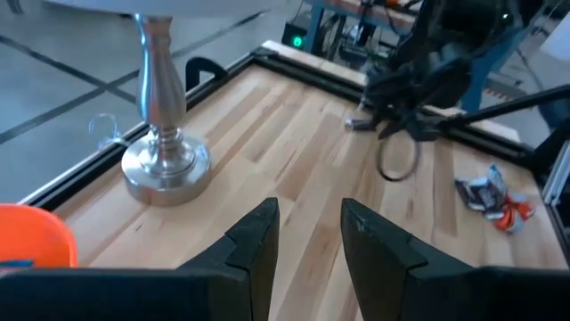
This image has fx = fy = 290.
Question: hey which is nearer the gripper tips, the orange cup at <36, 235> or the lamp at <166, 161>?
Answer: the orange cup

